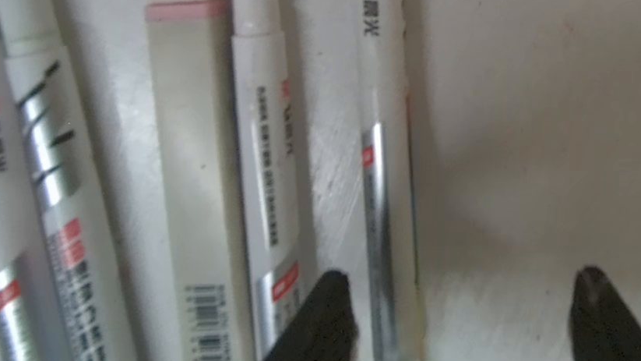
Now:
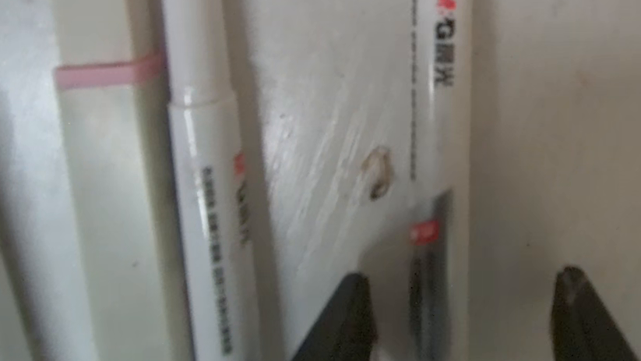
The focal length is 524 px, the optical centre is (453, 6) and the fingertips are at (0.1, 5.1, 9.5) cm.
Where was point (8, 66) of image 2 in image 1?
[106, 9]
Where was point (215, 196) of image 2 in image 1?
[266, 111]
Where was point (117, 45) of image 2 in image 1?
out of view
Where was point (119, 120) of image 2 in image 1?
[193, 48]
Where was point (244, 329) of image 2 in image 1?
[288, 225]
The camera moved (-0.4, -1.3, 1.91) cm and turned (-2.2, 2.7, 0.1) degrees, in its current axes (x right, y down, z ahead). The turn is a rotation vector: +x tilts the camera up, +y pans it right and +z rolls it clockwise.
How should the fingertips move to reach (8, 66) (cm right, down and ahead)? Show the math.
In image 1: (106, 9)
Lens distortion: small
Without the rotation = (106, 9) rotated by (2.2, -2.7, -0.1) degrees = (69, -11)
Shift in y = -11 − 66 = -77 px
Pixels from centre = -11 − 6 = -17 px
Depth = (focal length × move down − pixels from centre × move ahead) ÷ shift = (524 × (-1.3) − (-17) × 1.91) ÷ (-77) = (-681.2 − (-32.47)) ÷ (-77) = -648.73 ÷ (-77) = 8.4 cm
Right of the camera = (x − centre x) × depth ÷ focal length = (8 − 453) × 8.4 ÷ 524 = -7.1 cm
Down from the camera = (y − centre y) × depth ÷ focal length = (66 − 6) × 8.4 ÷ 524 = 1.0 cm
From the fingertips = (right, down, depth) − fingertips = (-7.1, 1.0, 8.4) − (0.1, 5.1, 9.5) = (-7.2, -4.1, -1.1) cm
Between the fingers? no
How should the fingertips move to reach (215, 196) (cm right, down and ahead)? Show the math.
In image 1: (266, 111)
Lens distortion: small
Without the rotation = (266, 111) rotated by (2.2, -2.7, -0.1) degrees = (239, 92)
Shift in y = 92 − 196 = -104 px
Pixels from centre = 92 − 6 = 86 px
Depth = (focal length × move down − pixels from centre × move ahead) ÷ shift = (524 × (-1.3) − 86 × 1.91) ÷ (-104) = (-681.2 − 164.26) ÷ (-104) = -845.46 ÷ (-104) = 8.1 cm
Right of the camera ≈ -3.7 cm
Down from the camera ≈ 2.7 cm
From the fingertips = (right, down, depth) − fingertips = (-3.7, 2.7, 8.1) − (0.1, 5.1, 9.5) = (-3.8, -2.4, -1.4) cm
Between the fingers? no
